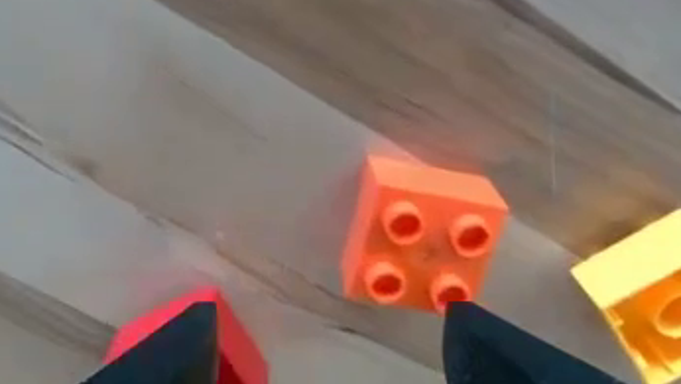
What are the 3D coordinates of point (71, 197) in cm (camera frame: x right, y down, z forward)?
(-7.1, 0.1, 16.3)

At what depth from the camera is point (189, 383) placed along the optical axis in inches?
3.10

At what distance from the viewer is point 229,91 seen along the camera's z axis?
0.511 feet

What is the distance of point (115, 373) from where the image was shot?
0.073 meters

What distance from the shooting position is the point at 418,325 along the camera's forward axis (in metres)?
0.187

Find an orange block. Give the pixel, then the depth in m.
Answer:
[426, 231], 0.152 m

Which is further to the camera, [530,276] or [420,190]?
[530,276]

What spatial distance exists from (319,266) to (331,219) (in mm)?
15

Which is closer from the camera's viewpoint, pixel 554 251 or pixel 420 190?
pixel 420 190

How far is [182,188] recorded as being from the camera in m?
0.164

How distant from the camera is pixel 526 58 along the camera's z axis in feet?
0.521

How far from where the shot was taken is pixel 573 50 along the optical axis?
0.159 m

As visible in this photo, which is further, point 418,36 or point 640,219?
point 640,219

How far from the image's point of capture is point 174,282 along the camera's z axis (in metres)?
0.175

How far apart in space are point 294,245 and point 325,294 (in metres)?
0.018

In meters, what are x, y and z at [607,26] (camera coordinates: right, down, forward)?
(0.062, -0.039, 0.157)

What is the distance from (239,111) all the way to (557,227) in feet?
0.296

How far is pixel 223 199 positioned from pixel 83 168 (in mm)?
37
